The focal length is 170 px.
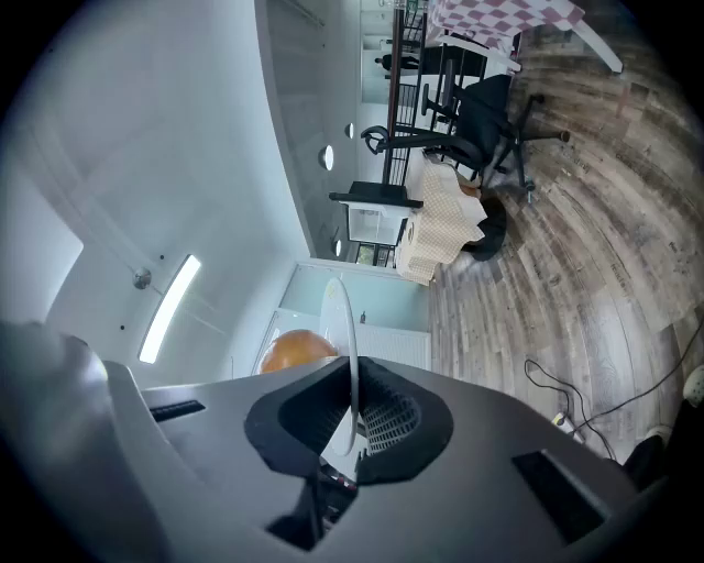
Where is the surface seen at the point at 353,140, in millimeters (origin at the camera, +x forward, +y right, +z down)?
(3785, -3, -3720)

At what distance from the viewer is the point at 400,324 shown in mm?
2410

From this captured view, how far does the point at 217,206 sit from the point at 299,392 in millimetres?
3356

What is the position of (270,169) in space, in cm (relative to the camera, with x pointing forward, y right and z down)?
(172.4, -103.5, -132.3)

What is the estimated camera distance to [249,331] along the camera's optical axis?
2.23 metres

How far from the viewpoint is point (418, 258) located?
1024mm

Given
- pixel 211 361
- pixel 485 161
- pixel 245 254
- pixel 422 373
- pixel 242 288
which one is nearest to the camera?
pixel 422 373

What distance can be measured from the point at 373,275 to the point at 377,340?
3.681 feet

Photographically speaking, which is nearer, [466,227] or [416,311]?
[466,227]

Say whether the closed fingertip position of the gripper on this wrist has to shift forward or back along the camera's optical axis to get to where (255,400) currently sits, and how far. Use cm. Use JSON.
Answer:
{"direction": "back", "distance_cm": 5.5}

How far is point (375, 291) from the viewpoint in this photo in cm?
271.6

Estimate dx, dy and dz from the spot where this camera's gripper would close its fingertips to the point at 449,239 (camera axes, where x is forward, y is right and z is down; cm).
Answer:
(77.3, 56.3, -27.2)

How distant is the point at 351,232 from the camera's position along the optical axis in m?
1.47

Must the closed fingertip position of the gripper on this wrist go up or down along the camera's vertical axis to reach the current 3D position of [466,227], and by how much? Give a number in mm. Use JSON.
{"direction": "up", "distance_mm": 333}

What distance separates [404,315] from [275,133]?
2898 mm

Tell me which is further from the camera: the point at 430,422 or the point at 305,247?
the point at 305,247

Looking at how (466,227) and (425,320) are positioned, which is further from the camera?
(425,320)

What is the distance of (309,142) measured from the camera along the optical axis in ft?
9.72

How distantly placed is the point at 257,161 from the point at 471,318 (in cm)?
292.5

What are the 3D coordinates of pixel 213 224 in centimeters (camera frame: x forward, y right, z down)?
(216.8, -226.7, -84.2)

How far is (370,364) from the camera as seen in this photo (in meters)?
0.09

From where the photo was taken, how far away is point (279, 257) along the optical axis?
9.953 feet

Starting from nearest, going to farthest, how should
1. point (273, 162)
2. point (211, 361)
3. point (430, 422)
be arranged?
point (430, 422)
point (273, 162)
point (211, 361)

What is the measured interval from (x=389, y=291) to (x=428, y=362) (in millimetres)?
1230

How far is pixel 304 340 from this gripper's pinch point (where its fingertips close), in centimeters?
3.3

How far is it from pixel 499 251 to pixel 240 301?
3.44 m

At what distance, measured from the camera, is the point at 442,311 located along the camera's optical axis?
1.99 metres
